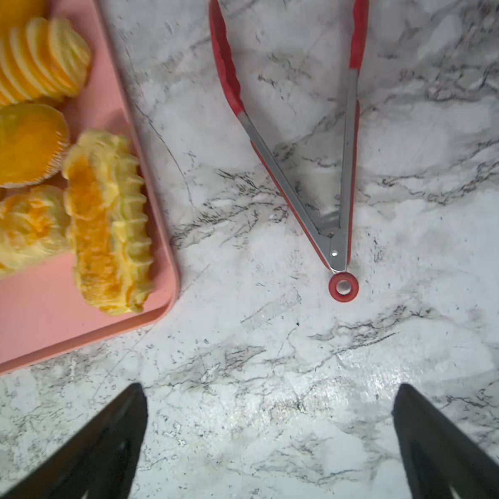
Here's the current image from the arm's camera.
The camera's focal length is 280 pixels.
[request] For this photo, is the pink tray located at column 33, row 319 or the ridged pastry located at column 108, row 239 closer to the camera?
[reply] ridged pastry
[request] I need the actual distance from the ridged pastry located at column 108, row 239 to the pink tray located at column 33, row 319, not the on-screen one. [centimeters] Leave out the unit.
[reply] 15.6
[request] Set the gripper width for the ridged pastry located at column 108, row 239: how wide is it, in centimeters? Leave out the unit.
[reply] 6.4
